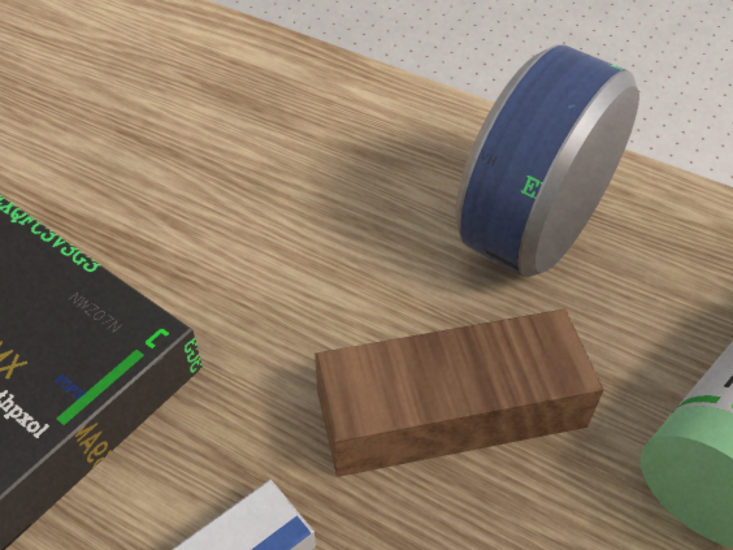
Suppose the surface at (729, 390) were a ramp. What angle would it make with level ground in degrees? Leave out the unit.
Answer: 33
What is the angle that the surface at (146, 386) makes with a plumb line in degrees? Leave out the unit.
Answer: 0
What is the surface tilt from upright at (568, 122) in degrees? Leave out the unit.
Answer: 64
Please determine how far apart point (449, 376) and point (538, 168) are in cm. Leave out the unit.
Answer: 7.7
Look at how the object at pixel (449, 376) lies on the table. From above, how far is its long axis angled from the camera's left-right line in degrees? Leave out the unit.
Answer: 13
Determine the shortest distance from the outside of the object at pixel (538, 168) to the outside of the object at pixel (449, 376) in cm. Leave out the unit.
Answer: 2.1
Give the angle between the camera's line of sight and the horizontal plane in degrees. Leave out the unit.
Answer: 50
